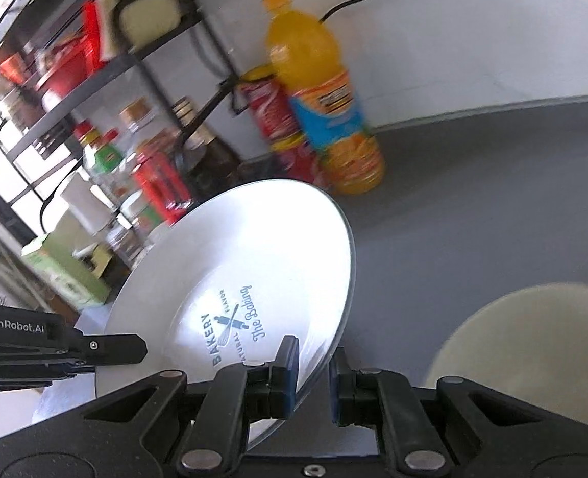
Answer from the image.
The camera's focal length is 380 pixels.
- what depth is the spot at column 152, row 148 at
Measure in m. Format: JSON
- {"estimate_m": 0.432}
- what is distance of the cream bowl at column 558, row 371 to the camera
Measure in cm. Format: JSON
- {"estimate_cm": 20.2}
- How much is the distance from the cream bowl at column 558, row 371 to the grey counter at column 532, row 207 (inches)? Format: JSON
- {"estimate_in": 9.1}
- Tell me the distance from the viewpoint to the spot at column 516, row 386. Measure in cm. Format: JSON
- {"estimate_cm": 21.1}
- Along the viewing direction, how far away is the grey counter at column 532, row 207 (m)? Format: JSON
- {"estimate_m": 0.370}
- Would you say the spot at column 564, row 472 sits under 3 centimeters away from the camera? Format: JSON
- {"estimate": false}
